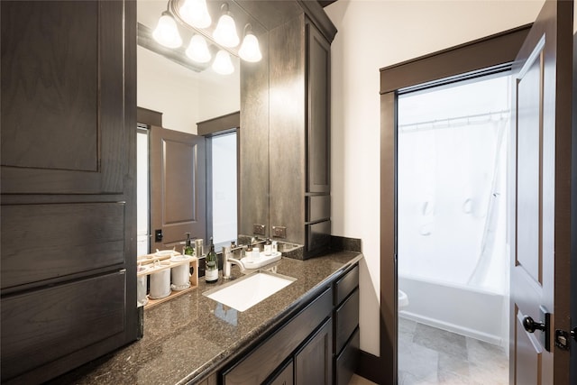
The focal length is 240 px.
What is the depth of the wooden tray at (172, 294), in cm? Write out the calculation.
Endpoints: (137, 287), (198, 271)
Physical span ≈ 27.8 cm
Apparent span = √((198 - 137)² + (287 - 271)²) = 63 px
Depth = focal length · physical span / apparent span = 240 · 27.8 / 63 = 105.9 cm
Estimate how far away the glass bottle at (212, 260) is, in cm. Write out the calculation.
Endpoints: (211, 238), (211, 283)
Physical span ≈ 23.4 cm
Apparent span = 283 - 238 = 45 px
Depth = focal length · physical span / apparent span = 240 · 23.4 / 45 = 124.8 cm
